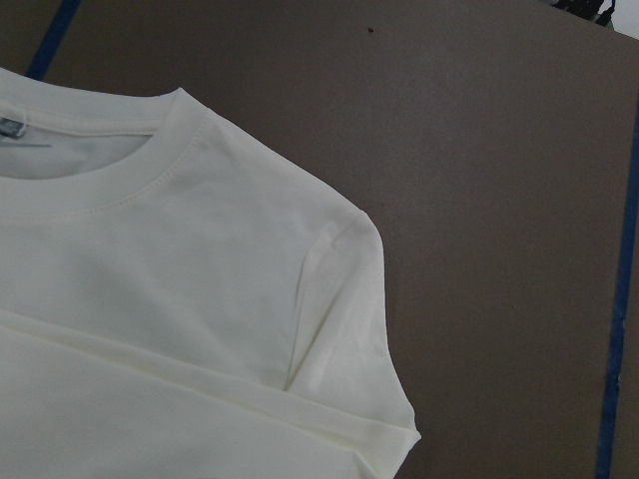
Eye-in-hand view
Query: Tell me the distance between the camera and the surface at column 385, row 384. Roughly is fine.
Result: about 27cm
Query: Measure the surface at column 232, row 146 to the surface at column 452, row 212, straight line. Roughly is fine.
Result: about 15cm
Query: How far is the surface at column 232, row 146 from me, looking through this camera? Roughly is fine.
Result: about 28cm
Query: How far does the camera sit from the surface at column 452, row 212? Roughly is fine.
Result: about 30cm
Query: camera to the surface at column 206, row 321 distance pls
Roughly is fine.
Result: about 26cm
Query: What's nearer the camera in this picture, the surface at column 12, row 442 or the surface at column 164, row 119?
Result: the surface at column 12, row 442
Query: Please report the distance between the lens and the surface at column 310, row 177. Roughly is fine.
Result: about 29cm
